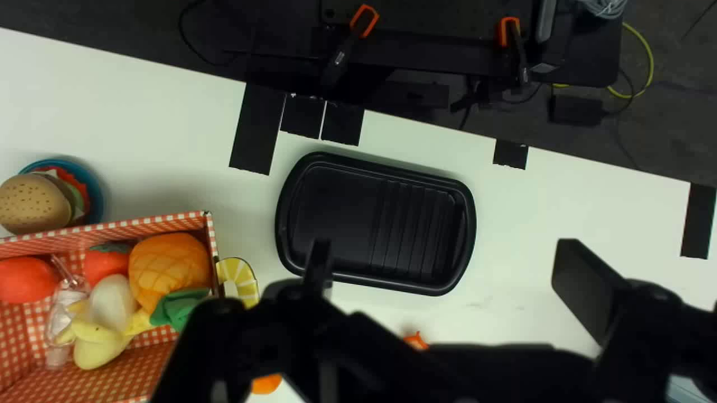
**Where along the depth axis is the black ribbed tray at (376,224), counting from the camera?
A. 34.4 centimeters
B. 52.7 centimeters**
B

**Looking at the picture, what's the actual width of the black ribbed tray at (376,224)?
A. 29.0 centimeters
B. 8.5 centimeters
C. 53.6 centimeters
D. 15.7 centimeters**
D

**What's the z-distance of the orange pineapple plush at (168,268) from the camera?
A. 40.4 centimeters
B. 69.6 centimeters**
A

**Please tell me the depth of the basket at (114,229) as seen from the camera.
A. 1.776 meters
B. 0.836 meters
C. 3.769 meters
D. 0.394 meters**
D

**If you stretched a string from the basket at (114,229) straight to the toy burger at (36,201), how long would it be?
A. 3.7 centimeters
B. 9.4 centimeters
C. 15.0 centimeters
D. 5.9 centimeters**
B

